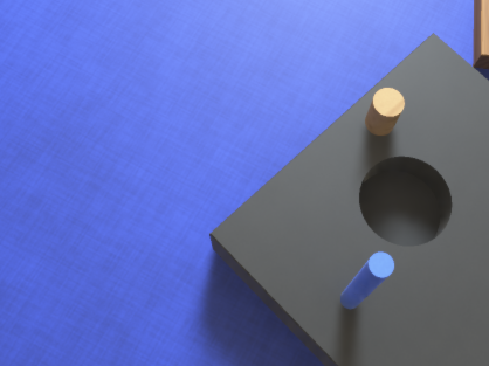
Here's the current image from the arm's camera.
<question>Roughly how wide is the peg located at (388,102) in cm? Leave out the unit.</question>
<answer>1</answer>
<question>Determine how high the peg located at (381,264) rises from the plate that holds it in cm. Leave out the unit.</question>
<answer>6</answer>
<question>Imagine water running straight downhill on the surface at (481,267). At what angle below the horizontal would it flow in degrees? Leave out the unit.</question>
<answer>0</answer>
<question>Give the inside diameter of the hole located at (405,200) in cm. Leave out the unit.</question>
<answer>3</answer>
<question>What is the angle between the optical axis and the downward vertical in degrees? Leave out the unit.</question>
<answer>19</answer>
